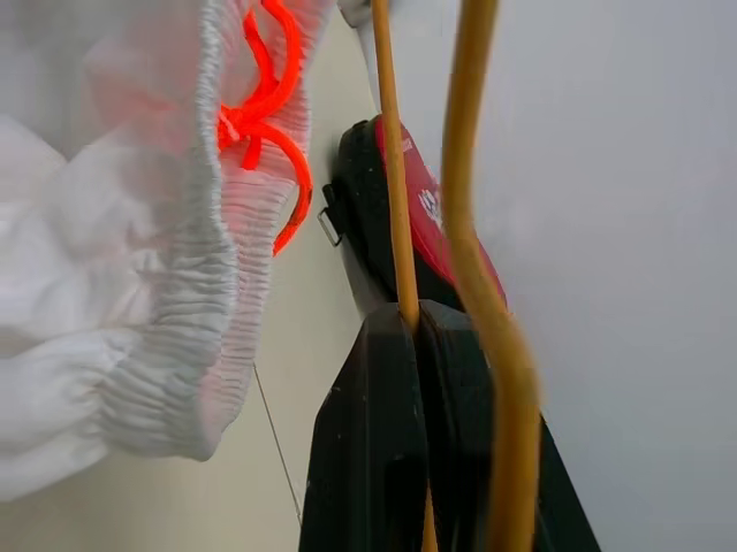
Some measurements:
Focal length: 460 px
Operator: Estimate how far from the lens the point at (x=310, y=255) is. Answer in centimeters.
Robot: 38.2
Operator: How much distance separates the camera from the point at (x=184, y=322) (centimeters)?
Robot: 8.3
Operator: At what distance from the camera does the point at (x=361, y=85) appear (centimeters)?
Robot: 60.3
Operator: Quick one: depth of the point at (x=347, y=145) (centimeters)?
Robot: 43.1
